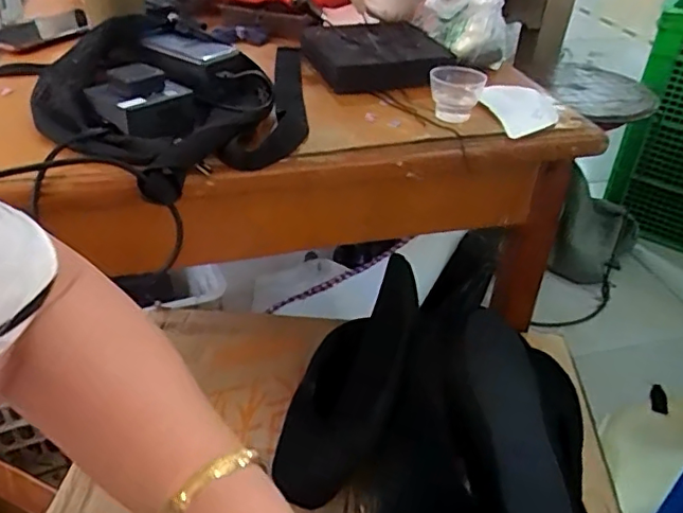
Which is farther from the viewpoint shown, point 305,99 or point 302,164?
point 305,99

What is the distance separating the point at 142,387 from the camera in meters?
0.290

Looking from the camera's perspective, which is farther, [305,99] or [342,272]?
[342,272]

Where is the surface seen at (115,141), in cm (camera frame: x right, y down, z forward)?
(-19.5, -10.0, 52.4)

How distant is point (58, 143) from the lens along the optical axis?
539mm

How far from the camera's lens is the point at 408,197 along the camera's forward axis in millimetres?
597

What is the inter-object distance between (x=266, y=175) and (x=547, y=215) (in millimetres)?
331

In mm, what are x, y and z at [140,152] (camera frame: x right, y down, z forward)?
(-170, -88, 509)

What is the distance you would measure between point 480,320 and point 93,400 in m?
0.452

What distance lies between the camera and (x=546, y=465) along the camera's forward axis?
1.694 ft

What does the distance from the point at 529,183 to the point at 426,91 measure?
145 millimetres

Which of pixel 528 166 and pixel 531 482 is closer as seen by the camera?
pixel 531 482

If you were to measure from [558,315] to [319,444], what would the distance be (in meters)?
0.790

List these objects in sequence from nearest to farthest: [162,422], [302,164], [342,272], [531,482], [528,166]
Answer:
1. [162,422]
2. [531,482]
3. [302,164]
4. [528,166]
5. [342,272]

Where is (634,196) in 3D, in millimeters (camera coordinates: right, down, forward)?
(690, -141, 1398)

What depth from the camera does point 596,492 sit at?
58.9cm

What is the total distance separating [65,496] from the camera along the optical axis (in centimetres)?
58.6

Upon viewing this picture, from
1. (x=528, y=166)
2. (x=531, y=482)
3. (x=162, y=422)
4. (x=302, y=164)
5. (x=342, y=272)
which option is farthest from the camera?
(x=342, y=272)

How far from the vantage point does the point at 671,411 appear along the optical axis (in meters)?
1.033

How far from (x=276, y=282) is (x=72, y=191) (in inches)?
28.28

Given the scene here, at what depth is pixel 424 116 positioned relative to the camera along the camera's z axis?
23.96 inches

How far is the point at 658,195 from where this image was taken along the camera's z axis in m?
1.381

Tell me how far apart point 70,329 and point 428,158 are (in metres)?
0.373
